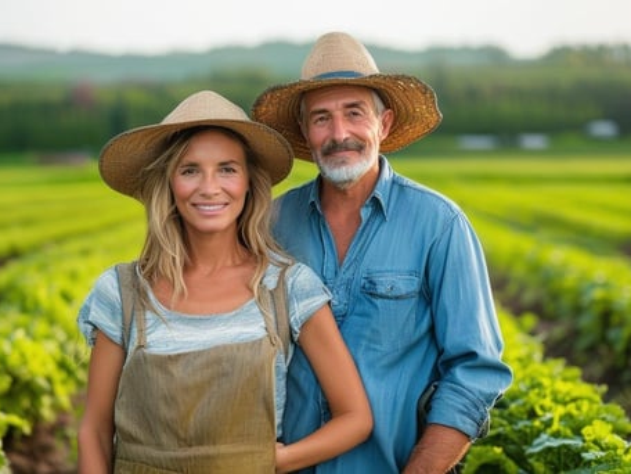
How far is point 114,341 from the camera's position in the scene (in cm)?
314

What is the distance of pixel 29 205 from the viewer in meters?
33.8

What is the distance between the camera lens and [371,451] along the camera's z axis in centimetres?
337

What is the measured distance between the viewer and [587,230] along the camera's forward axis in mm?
22084

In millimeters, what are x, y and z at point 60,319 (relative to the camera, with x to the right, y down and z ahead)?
(-2360, 761, 8461)

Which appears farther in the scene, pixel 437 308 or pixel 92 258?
pixel 92 258

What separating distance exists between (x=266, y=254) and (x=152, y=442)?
0.76 metres

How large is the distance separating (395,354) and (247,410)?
654 mm

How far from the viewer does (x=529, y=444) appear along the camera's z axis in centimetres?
419

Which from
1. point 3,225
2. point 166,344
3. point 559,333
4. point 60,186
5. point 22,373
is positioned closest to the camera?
point 166,344

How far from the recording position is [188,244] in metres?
3.42

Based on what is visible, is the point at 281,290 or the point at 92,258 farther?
the point at 92,258

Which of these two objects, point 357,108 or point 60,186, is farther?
point 60,186

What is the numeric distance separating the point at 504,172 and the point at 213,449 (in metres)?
51.1

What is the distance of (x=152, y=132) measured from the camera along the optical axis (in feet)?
10.9

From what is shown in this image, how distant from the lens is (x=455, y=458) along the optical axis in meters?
3.33

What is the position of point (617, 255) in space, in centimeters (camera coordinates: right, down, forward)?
(574, 35, 1763)

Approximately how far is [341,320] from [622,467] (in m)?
1.16

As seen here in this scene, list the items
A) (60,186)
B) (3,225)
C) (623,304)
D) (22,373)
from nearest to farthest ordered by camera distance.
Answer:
(22,373), (623,304), (3,225), (60,186)

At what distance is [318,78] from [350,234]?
62cm

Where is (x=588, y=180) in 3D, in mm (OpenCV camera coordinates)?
(12586, -2582, 42753)

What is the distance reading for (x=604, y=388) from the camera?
484 centimetres

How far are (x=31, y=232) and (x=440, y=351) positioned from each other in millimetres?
22021
